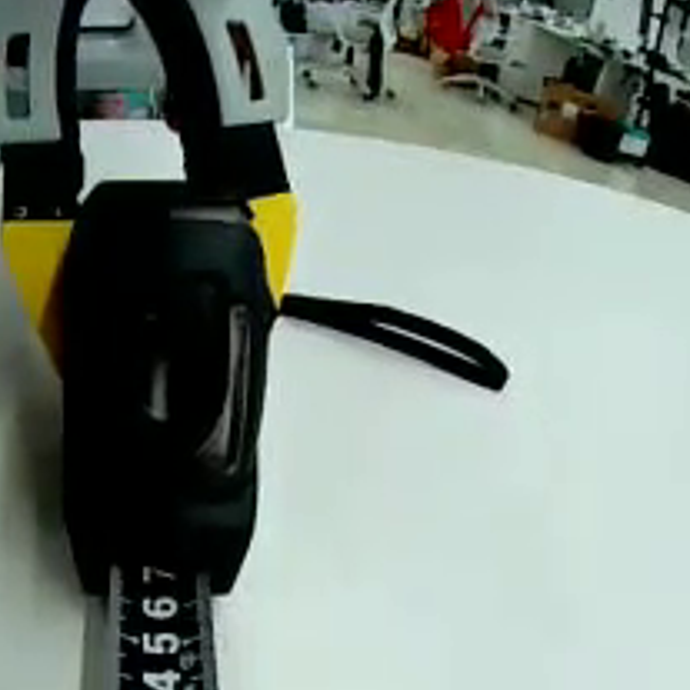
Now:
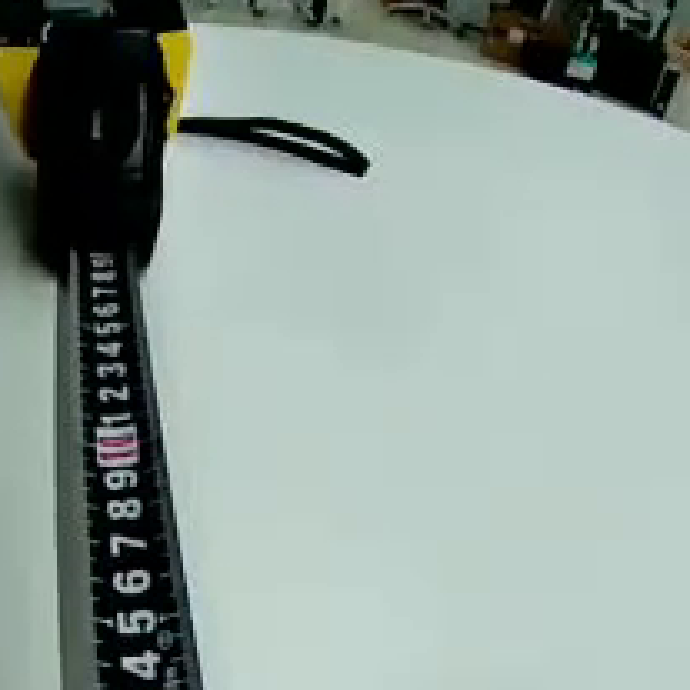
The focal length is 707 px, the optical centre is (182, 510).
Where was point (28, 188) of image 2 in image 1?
[52, 412]
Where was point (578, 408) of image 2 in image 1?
out of view
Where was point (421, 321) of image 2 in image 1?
[583, 654]
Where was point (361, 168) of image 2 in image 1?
[496, 378]
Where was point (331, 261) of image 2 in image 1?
[470, 551]
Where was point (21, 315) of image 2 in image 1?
[46, 668]
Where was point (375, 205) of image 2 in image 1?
[513, 432]
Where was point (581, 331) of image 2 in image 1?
out of view
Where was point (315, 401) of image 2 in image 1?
out of view
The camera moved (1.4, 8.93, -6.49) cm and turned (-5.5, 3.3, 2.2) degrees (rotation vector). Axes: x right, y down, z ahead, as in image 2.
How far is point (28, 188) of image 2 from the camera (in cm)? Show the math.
In image 1: (52, 412)
Lens distortion: too large to triangulate
Depth ≈ 28.5 cm
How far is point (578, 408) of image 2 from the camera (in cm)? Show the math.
In image 1: out of view, so can't triangulate
Depth ≈ 22.5 cm
